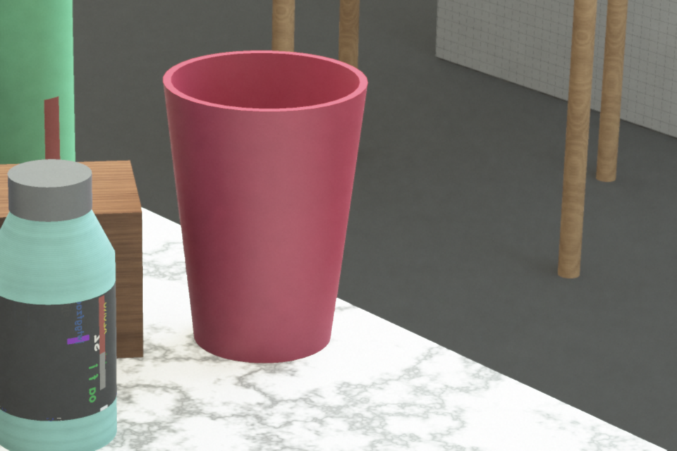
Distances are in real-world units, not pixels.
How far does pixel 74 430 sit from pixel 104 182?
0.133 meters

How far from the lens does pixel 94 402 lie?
0.848 metres

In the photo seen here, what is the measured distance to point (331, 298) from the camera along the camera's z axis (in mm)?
939

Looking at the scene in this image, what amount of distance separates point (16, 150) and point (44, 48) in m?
0.047

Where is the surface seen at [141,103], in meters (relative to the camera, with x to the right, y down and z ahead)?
(-0.304, -0.189, 3.597)

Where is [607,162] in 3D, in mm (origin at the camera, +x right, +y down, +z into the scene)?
(380, -89, 3296)

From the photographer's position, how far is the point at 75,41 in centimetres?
390.2

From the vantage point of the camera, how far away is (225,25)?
4.019m

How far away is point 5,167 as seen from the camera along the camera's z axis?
0.958 metres

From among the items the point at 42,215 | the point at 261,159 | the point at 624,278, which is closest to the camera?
the point at 42,215

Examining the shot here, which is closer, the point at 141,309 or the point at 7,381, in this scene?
the point at 7,381

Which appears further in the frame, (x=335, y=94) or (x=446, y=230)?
(x=446, y=230)

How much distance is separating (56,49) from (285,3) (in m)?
1.924

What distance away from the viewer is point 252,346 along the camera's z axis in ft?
3.046

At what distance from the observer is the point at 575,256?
9.679 feet

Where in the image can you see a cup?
(264,196)

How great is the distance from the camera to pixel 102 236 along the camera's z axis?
0.841 meters

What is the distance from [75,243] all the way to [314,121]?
0.114 meters
